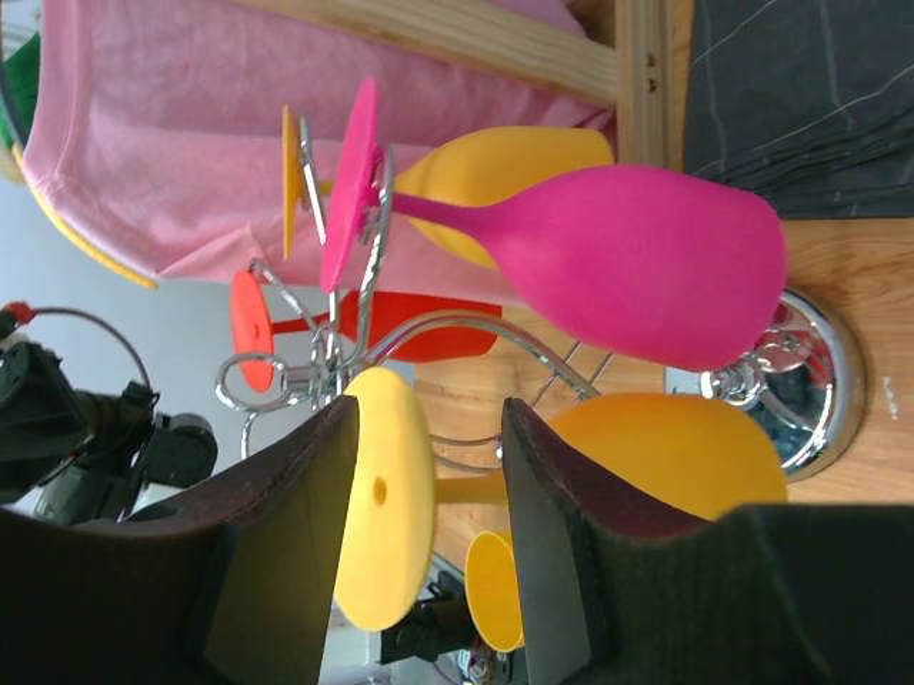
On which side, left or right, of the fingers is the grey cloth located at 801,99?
Pretty sure it's right.
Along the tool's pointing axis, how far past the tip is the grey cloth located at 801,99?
About 27.5 cm along the axis.
